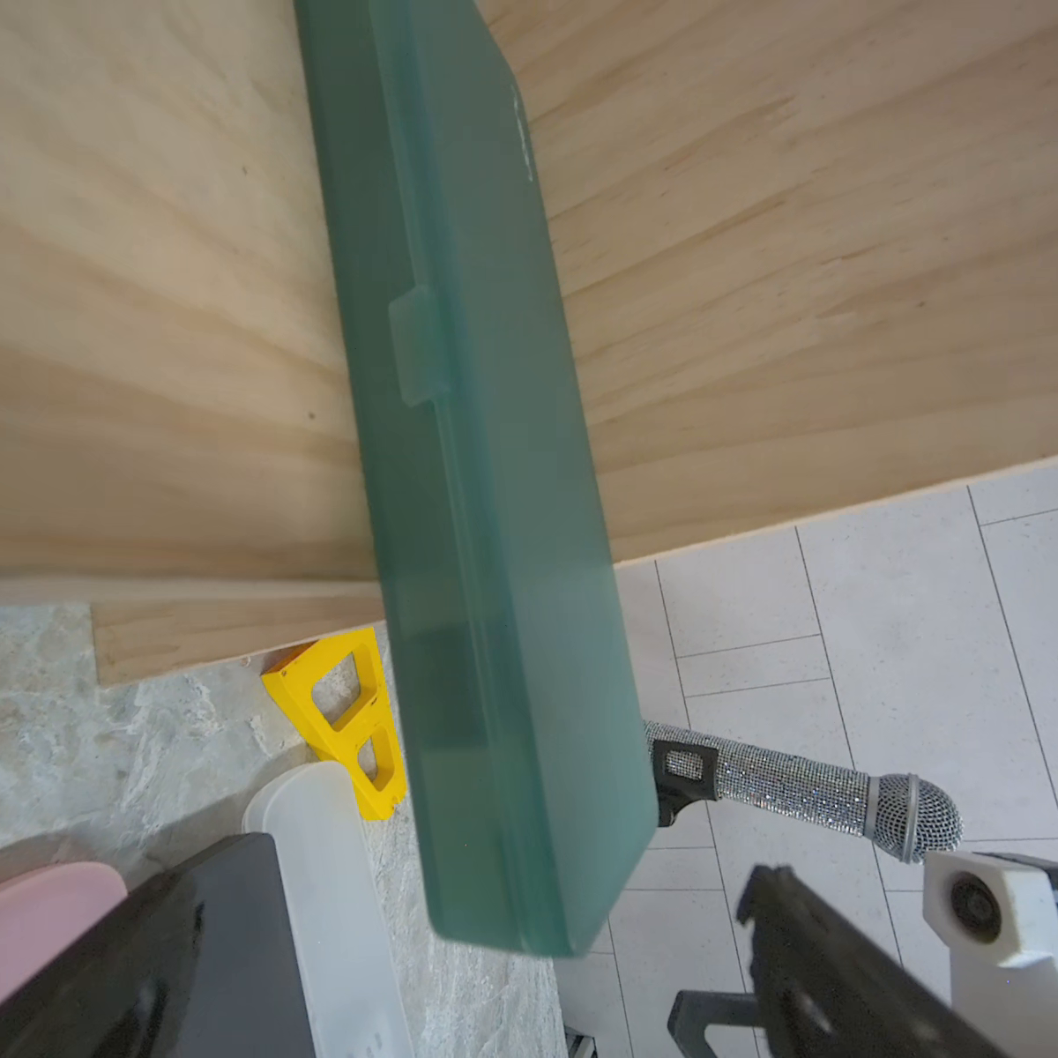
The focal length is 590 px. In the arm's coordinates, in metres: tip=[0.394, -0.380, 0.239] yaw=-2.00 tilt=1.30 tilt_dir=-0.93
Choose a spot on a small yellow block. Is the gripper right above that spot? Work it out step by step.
Small yellow block: pixel (338, 740)
Going straight down, the gripper lands at: (476, 890)
Gap right in the image ≈ 0.186 m, after correcting for the viewing angle (in raw pixels, the point is left of the landing spot)
Gap up in the image ≈ 0.092 m
Image right, in the arm's axes = (cos(yaw), sin(yaw)) = (cos(-2.00), sin(-2.00)) = (-0.416, -0.909)
Image up, in the arm's axes = (-sin(yaw), cos(yaw)) = (0.909, -0.416)
Move = gap right · image right + gap up · image up = 0.186 · (-0.416, -0.909) + 0.092 · (0.909, -0.416) = (0.006, -0.207) m
Goal = tip + move = (0.394, -0.380) + (0.006, -0.207) = (0.400, -0.587) m
Length of the move = √(0.006² + (-0.207)²) = 0.207 m
Lined up (within 0.02 m)? 0.207 ≥ 0.02, so no
